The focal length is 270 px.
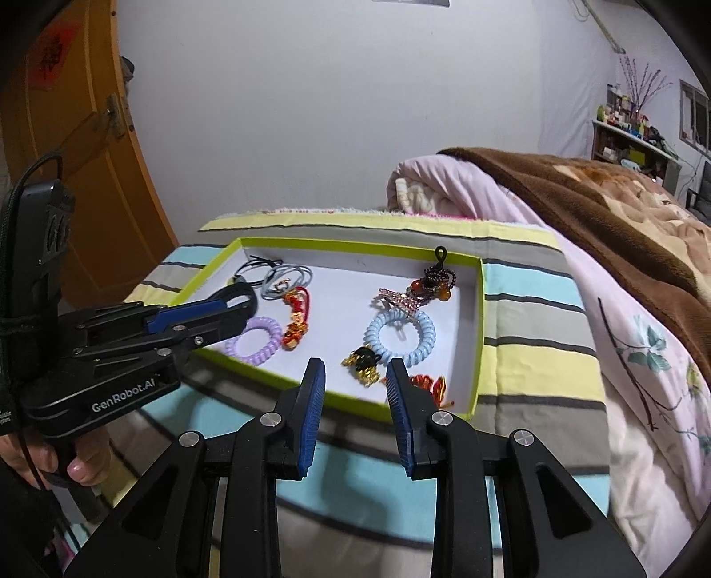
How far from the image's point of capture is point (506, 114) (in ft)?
3.507

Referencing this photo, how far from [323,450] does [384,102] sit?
1.295m

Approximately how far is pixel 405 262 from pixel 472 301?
7.3 cm

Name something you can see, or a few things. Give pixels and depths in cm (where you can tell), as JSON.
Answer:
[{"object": "red knotted charm", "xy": [295, 320], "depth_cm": 23.3}, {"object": "purple coil tie", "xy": [255, 339]}, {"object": "dark beaded charm", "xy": [438, 278], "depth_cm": 23.1}, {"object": "blue coil tie", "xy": [400, 338]}, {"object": "red-gold charm", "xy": [429, 383]}, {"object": "orange door", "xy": [89, 156]}]

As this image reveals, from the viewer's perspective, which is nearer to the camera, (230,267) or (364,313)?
(364,313)

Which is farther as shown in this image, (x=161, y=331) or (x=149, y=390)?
(x=161, y=331)

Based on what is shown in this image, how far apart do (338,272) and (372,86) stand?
3.659 ft

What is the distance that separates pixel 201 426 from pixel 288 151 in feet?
3.898

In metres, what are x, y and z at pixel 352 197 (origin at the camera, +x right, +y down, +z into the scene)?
(-0.003, -0.498, 1.282)

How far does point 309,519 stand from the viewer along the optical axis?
0.120 meters

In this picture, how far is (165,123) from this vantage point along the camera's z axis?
0.818 metres

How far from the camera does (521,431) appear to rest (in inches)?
2.59

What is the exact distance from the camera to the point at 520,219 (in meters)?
0.376

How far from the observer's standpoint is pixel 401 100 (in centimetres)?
99.5

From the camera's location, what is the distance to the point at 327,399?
0.535 ft

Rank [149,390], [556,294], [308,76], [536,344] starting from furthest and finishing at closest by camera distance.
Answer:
[308,76] → [556,294] → [536,344] → [149,390]

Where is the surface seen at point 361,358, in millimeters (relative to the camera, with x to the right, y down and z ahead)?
(6, 42, 191)

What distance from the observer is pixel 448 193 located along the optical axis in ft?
1.639
